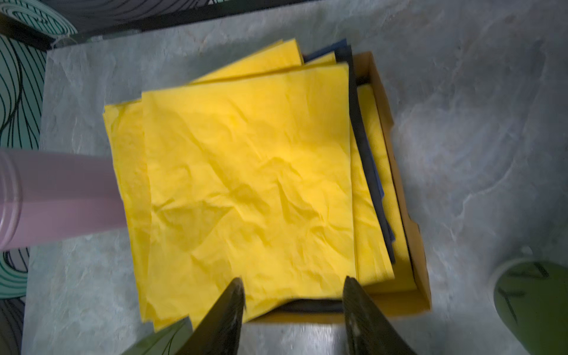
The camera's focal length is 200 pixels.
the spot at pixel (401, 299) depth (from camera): 17.5 centimetres
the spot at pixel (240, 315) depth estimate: 8.4 centimetres
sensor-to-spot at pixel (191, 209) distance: 19.5 centimetres
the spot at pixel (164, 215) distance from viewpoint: 19.3 centimetres
